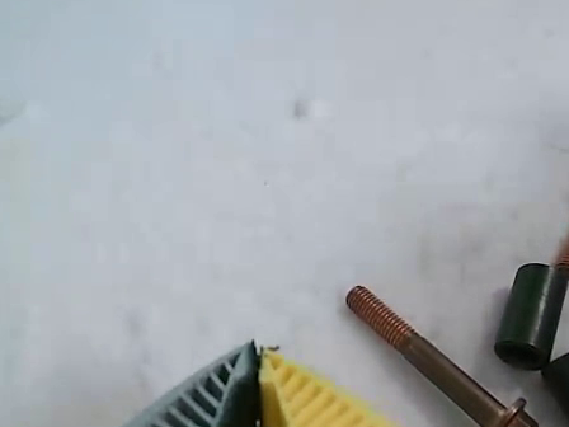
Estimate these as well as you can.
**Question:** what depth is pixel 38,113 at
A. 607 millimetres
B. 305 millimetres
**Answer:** B. 305 millimetres

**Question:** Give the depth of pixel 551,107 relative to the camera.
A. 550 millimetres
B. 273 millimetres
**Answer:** B. 273 millimetres

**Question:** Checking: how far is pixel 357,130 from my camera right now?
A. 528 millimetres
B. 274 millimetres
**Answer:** B. 274 millimetres

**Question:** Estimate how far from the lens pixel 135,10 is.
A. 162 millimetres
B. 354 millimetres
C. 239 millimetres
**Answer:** B. 354 millimetres

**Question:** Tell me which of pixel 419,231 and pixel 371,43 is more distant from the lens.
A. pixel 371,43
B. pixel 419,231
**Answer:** A. pixel 371,43

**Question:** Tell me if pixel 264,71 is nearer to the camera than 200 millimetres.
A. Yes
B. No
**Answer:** B. No

